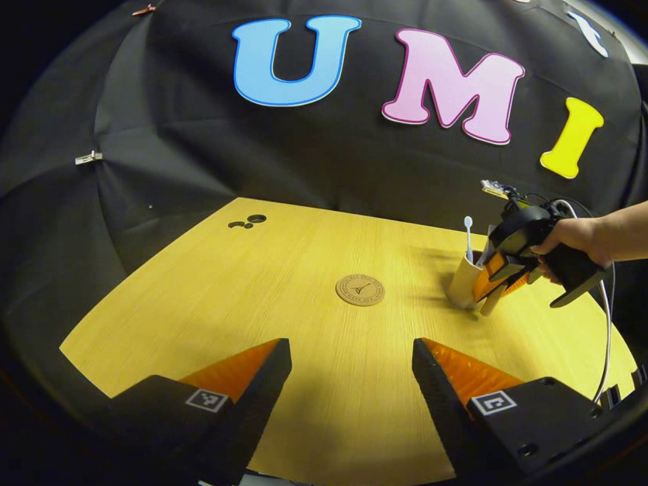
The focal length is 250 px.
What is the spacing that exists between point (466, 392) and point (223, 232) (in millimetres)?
591

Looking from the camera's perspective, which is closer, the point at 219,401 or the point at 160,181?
the point at 219,401

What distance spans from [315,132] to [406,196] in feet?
1.06

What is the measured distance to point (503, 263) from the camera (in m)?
0.26

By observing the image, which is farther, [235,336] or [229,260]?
[229,260]

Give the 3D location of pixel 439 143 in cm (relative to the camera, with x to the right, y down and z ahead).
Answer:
(29.0, -29.1, 54.0)

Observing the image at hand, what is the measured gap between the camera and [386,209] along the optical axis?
0.71m

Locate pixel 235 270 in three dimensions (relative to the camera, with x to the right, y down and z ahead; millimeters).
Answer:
(-169, 60, 446)

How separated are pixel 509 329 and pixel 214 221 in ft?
2.40

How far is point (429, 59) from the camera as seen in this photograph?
0.39 meters

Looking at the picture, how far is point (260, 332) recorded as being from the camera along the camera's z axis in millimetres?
321

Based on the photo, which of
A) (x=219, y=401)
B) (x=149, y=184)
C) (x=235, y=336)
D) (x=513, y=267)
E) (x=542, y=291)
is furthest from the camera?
(x=149, y=184)

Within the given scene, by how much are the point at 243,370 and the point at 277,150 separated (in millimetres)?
646

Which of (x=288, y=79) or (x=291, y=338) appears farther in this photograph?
(x=288, y=79)

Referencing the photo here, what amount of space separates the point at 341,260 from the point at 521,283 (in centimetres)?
34.7

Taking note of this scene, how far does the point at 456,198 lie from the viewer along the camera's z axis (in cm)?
63.4

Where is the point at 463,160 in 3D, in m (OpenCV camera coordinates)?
(0.367, -0.251, 0.554)

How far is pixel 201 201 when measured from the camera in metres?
0.72

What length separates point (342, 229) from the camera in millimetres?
645

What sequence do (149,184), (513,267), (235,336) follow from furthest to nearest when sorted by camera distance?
(149,184), (235,336), (513,267)

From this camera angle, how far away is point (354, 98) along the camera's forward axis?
497 mm

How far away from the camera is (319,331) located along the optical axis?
0.34 metres

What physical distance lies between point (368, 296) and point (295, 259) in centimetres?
17.4
